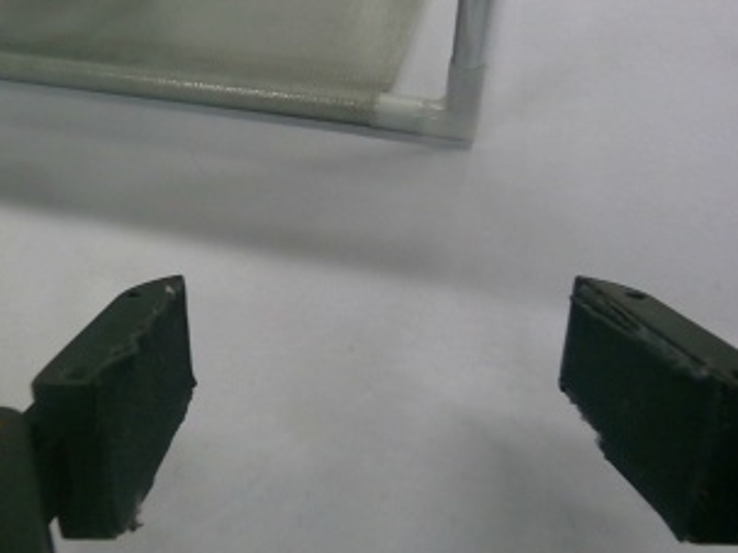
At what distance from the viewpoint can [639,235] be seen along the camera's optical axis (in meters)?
0.160

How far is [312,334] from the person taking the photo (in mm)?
140

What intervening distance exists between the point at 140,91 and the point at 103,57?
0.036 meters

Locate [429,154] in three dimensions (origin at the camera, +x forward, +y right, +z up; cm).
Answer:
(18.1, 2.0, 4.1)

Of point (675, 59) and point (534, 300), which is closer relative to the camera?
point (534, 300)

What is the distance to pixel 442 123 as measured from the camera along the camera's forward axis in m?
0.179

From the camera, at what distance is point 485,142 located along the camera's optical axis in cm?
18.4

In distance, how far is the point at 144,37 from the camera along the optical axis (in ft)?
0.733

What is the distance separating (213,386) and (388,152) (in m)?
0.098

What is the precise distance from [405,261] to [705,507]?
0.096 m

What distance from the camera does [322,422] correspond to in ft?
0.415

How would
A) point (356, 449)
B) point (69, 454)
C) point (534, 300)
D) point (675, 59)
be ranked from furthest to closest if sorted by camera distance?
point (675, 59) → point (534, 300) → point (356, 449) → point (69, 454)

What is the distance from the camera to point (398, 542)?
0.112m

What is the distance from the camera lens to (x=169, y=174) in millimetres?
176

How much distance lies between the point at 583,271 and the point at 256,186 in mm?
103

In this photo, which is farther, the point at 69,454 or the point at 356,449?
the point at 356,449

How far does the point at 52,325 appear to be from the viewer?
0.141m

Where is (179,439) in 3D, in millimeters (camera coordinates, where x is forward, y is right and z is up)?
(124, -46, -39)

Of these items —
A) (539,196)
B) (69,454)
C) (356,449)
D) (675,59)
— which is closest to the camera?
(69,454)

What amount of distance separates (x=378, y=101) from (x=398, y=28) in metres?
0.061

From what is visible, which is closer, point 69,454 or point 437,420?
point 69,454

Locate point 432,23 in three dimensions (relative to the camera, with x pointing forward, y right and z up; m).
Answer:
(0.227, 0.027, 0.108)

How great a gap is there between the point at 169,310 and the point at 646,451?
0.074m
